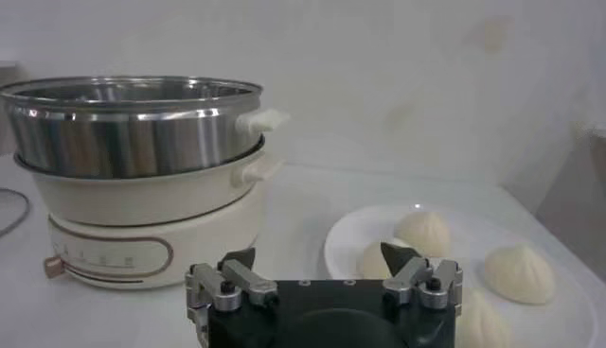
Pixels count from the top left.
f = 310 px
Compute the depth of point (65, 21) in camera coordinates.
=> 76.7 cm
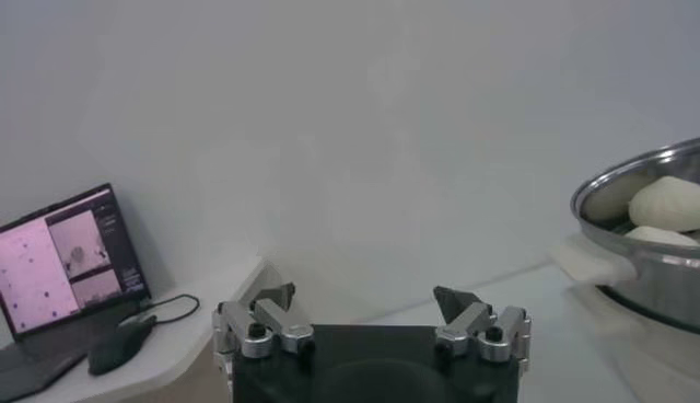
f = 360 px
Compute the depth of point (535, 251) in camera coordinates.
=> 69.3 cm
